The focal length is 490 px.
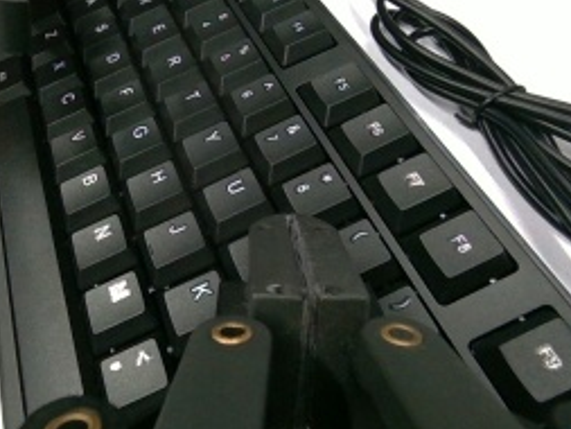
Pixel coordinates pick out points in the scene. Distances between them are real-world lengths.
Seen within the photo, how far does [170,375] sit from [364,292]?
0.188 ft

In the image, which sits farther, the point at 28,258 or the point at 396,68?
the point at 396,68

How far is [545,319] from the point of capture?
4.18 inches

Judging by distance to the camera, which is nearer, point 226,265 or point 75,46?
point 226,265

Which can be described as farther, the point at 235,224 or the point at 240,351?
the point at 235,224

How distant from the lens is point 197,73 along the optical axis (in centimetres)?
15.5

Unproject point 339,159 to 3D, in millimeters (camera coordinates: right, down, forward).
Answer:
(14, -15, 134)

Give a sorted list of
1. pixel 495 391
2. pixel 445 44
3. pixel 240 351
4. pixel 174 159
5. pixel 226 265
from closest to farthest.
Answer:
1. pixel 240 351
2. pixel 495 391
3. pixel 226 265
4. pixel 174 159
5. pixel 445 44

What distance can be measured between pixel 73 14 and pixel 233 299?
152mm

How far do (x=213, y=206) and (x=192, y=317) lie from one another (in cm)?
3.0

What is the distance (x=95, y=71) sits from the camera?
163 mm

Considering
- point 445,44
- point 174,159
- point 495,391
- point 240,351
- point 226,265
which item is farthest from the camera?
point 445,44

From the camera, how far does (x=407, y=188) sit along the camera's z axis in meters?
0.122

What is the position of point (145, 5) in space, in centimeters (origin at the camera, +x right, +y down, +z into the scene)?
(-5.2, -7.7, 17.7)

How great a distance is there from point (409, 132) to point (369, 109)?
0.62 inches

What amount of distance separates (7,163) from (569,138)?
16.6cm

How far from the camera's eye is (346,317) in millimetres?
74

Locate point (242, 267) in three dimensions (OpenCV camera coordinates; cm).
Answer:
(-1.0, 1.3, 11.6)

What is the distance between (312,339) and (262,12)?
0.124 metres

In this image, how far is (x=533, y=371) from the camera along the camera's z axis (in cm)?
9.8

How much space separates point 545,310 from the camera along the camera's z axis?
108 millimetres

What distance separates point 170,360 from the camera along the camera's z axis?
113 millimetres

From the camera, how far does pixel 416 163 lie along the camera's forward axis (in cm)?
12.5
